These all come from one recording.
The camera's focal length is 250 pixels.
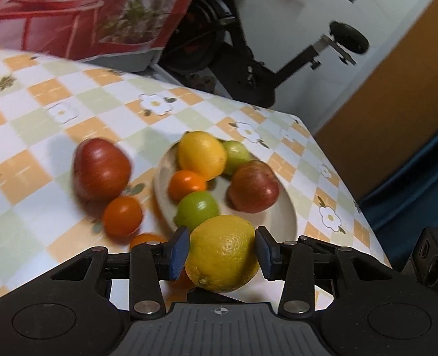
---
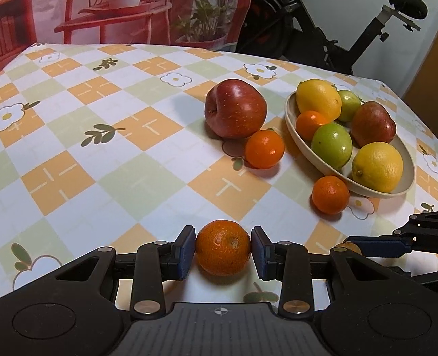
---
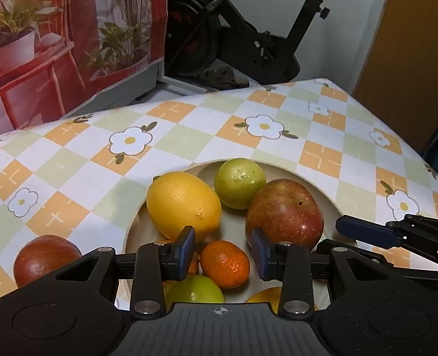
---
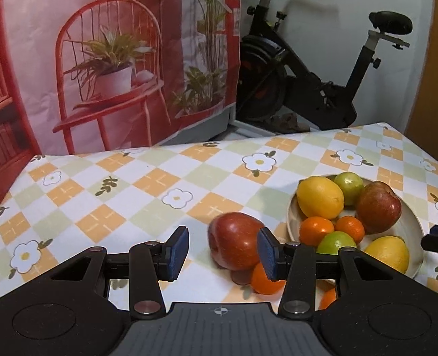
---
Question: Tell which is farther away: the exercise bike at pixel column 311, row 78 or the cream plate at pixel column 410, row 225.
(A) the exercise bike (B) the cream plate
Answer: (A) the exercise bike

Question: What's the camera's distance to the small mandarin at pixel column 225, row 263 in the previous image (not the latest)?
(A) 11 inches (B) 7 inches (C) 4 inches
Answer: (B) 7 inches

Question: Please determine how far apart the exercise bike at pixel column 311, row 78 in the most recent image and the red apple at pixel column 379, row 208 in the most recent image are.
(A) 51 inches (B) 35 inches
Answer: (B) 35 inches

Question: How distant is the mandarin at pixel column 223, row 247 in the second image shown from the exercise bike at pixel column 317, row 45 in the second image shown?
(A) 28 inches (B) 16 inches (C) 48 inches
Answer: (C) 48 inches

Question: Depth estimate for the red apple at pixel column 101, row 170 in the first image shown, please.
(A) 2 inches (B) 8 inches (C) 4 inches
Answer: (B) 8 inches

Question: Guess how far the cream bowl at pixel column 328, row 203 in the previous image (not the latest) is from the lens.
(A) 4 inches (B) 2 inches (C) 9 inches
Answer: (C) 9 inches

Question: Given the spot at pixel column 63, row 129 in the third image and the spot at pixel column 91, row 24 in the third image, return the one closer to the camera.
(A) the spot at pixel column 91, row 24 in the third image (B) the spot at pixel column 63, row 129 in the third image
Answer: (B) the spot at pixel column 63, row 129 in the third image

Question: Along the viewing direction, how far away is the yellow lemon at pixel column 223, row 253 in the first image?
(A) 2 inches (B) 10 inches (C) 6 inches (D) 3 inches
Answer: (C) 6 inches

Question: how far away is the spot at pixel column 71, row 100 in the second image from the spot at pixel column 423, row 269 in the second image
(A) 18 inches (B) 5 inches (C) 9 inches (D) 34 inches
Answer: (A) 18 inches

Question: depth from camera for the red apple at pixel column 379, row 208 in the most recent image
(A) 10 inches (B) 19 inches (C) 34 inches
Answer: (A) 10 inches

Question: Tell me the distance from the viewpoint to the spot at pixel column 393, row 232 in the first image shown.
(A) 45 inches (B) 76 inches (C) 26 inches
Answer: (C) 26 inches

